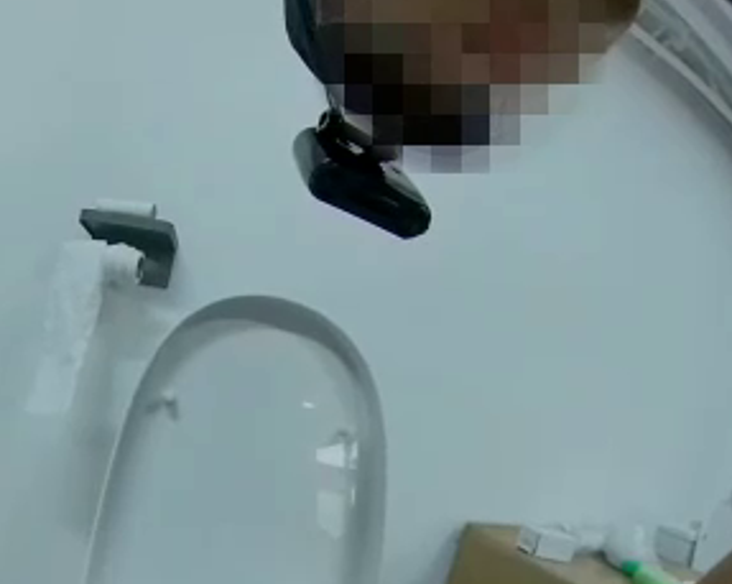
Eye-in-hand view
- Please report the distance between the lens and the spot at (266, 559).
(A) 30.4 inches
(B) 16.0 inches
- (B) 16.0 inches
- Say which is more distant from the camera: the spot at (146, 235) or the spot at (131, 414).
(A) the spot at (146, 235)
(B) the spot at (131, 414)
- (A) the spot at (146, 235)
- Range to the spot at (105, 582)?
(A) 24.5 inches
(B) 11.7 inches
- (B) 11.7 inches
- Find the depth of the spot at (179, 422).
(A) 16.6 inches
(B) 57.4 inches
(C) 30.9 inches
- (A) 16.6 inches
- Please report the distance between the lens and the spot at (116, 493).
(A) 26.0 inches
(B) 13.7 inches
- (B) 13.7 inches
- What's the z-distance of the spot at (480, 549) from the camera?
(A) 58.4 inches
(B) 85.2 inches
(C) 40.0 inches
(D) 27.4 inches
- (D) 27.4 inches
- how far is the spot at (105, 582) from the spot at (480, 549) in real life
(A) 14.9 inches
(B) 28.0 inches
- (B) 28.0 inches
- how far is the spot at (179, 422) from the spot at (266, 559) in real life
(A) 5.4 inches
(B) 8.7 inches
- (B) 8.7 inches
